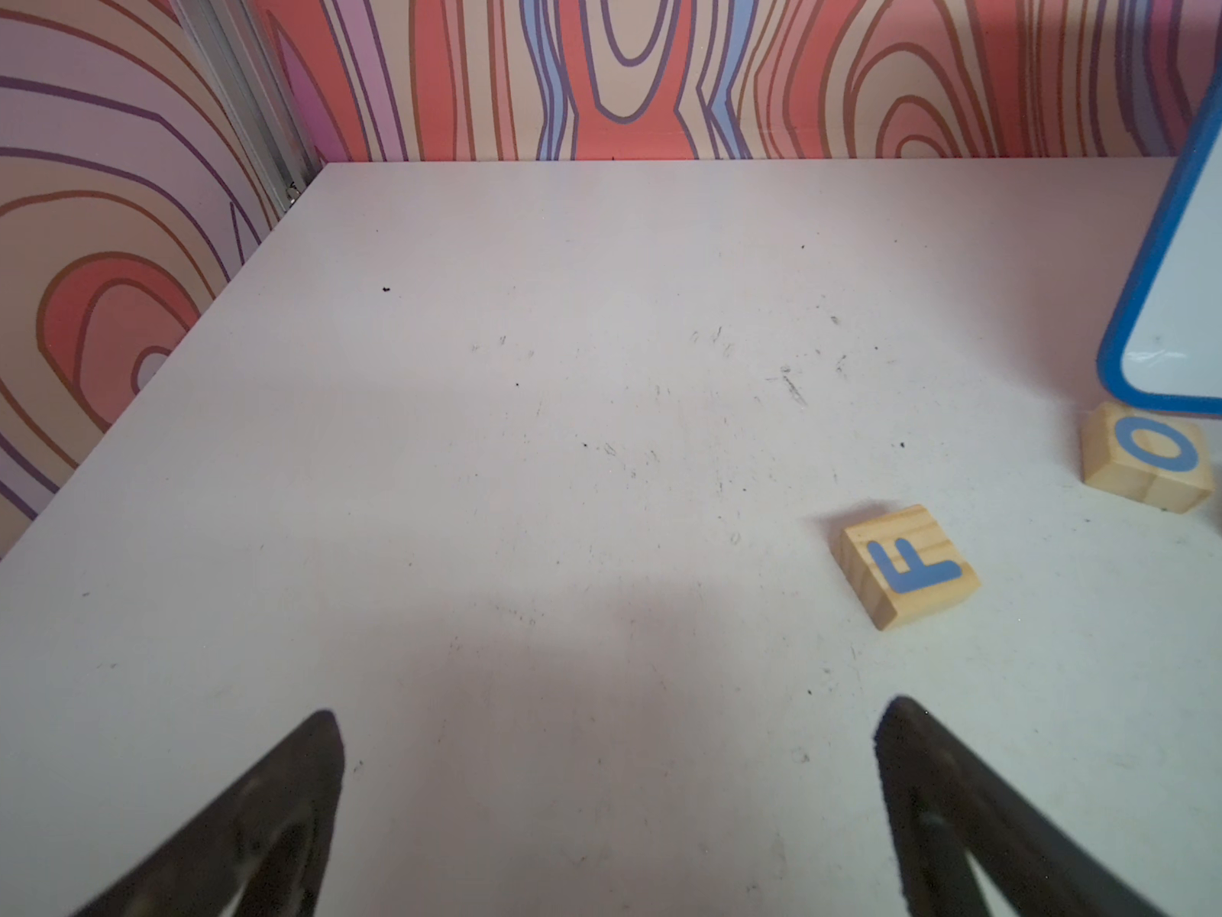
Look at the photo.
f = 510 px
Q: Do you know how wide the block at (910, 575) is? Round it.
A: 3cm
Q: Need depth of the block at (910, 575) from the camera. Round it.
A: 16cm
